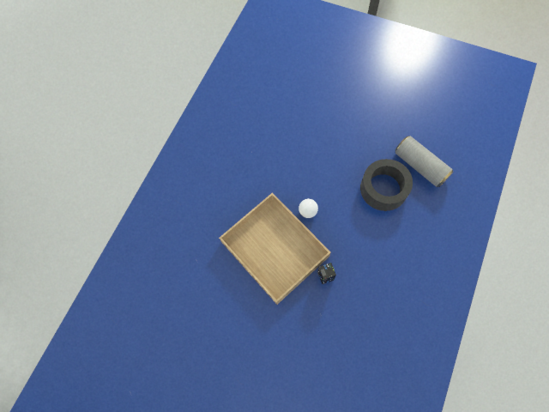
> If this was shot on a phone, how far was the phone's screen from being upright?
69 degrees
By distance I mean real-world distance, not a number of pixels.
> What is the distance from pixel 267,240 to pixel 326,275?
17 centimeters
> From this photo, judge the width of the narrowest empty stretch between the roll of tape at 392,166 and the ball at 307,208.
11 centimeters
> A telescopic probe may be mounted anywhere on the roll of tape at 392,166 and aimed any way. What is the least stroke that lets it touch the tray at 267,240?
15 centimeters
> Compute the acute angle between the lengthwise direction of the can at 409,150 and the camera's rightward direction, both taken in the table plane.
46 degrees
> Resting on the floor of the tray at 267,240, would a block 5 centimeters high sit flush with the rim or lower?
No
